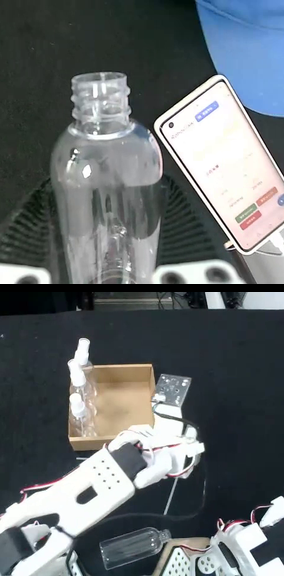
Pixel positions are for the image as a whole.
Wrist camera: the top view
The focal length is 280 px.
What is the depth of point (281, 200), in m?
0.267
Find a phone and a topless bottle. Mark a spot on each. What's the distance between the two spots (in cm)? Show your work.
Phone: pixel (226, 167), depth ~ 25.4 cm
Topless bottle: pixel (106, 173), depth ~ 11.0 cm
Gap in the image plane ~ 10.2 cm
Depth gap = 25.4 - 11.0 = 14.4 cm
Straight-line distance = sqrt(gap in the image plane**2 + depth gap**2) = sqrt(10.2**2 + 14.4**2) = 17.6 cm
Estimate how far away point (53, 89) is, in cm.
22.3
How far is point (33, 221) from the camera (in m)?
0.102
